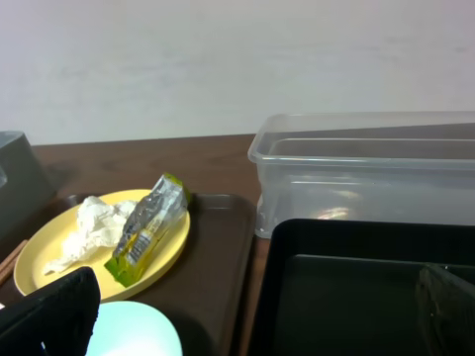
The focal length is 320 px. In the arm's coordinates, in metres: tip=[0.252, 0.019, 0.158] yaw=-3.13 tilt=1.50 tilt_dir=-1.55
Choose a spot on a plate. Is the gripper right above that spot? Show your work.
Plate: pixel (169, 246)
Where the gripper would land: below the image
Gap right in the image ≈ -0.106 m
Gap up in the image ≈ 0.198 m
Image right, in the arm's axes = (cos(yaw), sin(yaw)) = (cos(-3.13), sin(-3.13)) = (-1.000, -0.012)
Image up, in the arm's axes = (-sin(yaw), cos(yaw)) = (0.012, -1.000)
Move = gap right * image right + gap up * image up = -0.106 * (-1.000, -0.012) + 0.198 * (0.012, -1.000) = (0.108, -0.197) m
Goal = tip + move = (0.252, 0.019) + (0.108, -0.197) = (0.360, -0.178) m
Length of the move = sqrt(0.108^2 + (-0.197)^2) = 0.225 m
Lined up (within 0.02 m)? 0.225 >= 0.02, so no
